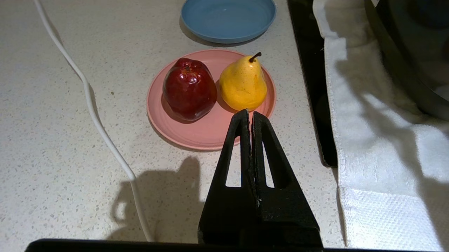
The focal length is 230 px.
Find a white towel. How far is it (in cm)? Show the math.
Position in the image: (368, 140)
Edges: (333, 131), (434, 118)
Apparent span = √((434 − 333)² + (131 − 118)²) = 102 px
True span ≈ 15.3 cm
Depth = focal length × true span / apparent span = 230 × 15.3 / 102 = 34.5 cm
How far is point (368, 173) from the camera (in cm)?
30.2
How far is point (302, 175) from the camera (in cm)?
31.1
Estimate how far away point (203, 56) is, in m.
0.42
